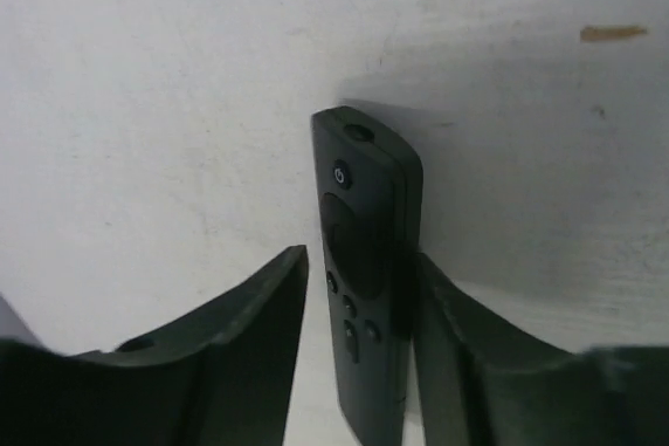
How much lateral travel brings the tool tip in line with the dark remote control? Use a full sentence. Answer: The side offset from the fingertips to the dark remote control works out to 0.005 m to the right.
Let me know the depth of the dark remote control. Use a full sentence. Answer: The camera sees the dark remote control at a depth of 0.115 m.
